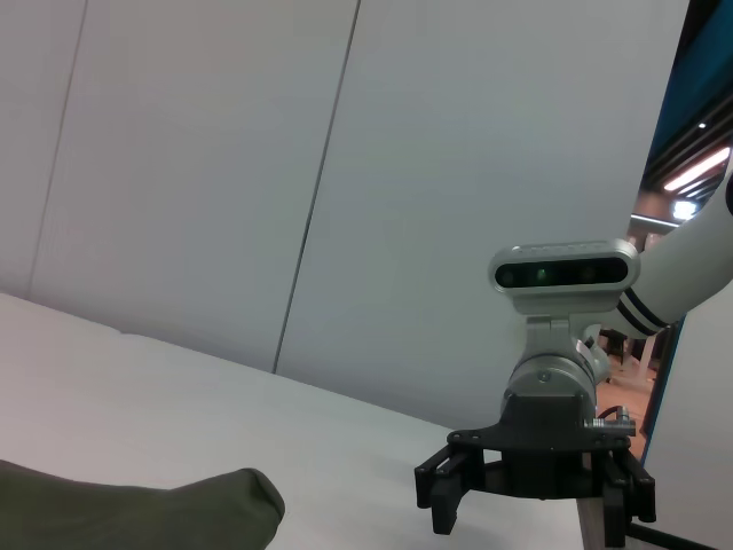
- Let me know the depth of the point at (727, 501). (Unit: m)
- 2.128 m
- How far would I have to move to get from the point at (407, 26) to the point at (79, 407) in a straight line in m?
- 0.579 m
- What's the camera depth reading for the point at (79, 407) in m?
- 0.603 m
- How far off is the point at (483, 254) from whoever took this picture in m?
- 0.855 m
